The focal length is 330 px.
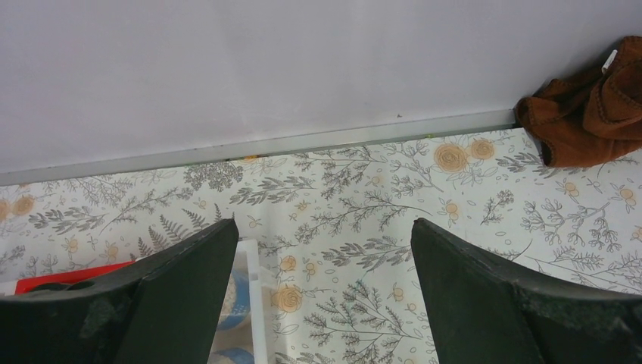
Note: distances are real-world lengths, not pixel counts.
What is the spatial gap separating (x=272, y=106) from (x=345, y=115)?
95 millimetres

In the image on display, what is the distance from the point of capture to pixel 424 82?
371 millimetres

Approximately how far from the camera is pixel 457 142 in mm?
413

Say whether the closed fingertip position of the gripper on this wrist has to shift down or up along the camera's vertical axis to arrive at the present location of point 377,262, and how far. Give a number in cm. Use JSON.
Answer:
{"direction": "down", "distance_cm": 6.8}

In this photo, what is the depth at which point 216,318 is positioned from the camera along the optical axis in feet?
0.406

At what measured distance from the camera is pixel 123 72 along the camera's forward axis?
313 millimetres

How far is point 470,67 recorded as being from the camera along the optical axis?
1.161 feet

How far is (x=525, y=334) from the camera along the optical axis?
2.54 inches

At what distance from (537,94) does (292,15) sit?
33.1 centimetres

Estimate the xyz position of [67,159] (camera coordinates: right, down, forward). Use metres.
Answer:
(-0.364, -0.037, 0.459)

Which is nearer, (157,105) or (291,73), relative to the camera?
(291,73)

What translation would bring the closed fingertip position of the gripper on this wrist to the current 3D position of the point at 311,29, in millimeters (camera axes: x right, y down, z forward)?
(-10, -155, 138)

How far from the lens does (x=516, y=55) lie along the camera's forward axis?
0.341 metres

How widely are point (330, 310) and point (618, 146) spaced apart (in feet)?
1.216

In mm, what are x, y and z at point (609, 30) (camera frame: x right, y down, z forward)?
(282, -153, 321)

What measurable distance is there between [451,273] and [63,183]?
1.753ft

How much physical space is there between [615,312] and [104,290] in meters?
0.091

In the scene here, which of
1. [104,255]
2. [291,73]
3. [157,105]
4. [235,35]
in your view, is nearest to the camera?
[235,35]

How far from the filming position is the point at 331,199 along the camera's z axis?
403 millimetres

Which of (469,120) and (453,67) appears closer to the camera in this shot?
(453,67)

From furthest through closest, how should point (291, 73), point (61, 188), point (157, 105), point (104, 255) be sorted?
1. point (61, 188)
2. point (104, 255)
3. point (157, 105)
4. point (291, 73)

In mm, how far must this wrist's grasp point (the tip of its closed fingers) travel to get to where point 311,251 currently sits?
240

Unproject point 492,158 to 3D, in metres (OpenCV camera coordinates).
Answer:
(0.207, -0.033, 0.400)

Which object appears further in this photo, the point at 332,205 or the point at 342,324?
the point at 332,205

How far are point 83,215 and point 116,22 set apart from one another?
284mm

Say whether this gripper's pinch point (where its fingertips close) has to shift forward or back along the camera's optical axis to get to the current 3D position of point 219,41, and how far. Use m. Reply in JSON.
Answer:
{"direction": "forward", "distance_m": 0.139}

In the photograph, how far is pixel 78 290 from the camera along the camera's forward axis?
0.233 feet
